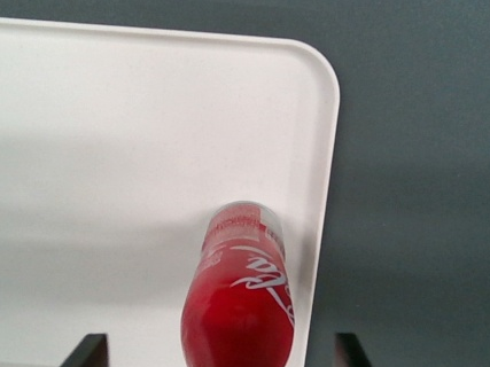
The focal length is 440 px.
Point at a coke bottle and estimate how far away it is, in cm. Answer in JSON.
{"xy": [236, 310], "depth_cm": 17.8}
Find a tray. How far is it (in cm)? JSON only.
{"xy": [44, 149], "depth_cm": 28.5}
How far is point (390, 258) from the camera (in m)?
0.311
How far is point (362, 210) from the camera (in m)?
0.301
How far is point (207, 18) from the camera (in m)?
0.265
